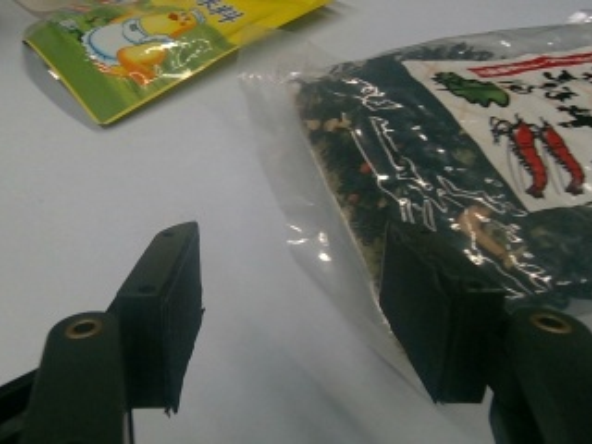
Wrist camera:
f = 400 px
3D dist pixel (513, 328) to pixel (570, 298)	8.6 cm
depth order pixel (319, 404) vs pixel (513, 328) - farther	Pixel (319, 404)
pixel (581, 76) or pixel (570, 298) in front	Pixel (570, 298)
spatial distance pixel (296, 352) to pixel (285, 309)	1.7 cm
pixel (296, 352) distance from lens	14.4 cm
